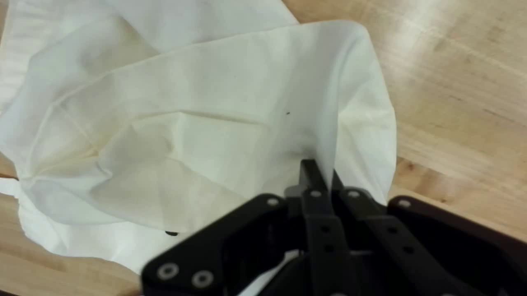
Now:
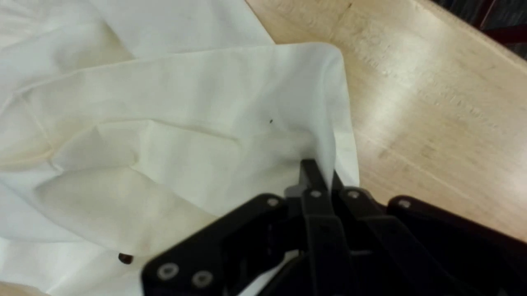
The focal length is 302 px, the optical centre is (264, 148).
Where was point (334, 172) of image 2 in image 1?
on the gripper
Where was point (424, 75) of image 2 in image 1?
out of view
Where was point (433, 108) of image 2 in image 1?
out of view
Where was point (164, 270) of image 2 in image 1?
on the gripper
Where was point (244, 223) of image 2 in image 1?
on the gripper
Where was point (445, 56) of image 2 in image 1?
out of view
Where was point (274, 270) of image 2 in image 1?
on the gripper
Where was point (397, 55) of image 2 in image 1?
out of view
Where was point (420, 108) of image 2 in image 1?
out of view
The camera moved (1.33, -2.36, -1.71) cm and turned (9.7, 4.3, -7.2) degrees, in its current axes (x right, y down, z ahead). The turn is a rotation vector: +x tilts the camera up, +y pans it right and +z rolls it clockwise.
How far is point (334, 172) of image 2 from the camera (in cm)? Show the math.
Same point in image 1: it moves with the camera, so can't triangulate
Depth ≈ 15.0 cm
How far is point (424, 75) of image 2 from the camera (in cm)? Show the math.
Same point in image 1: out of view, so can't triangulate
Depth ≈ 21.1 cm
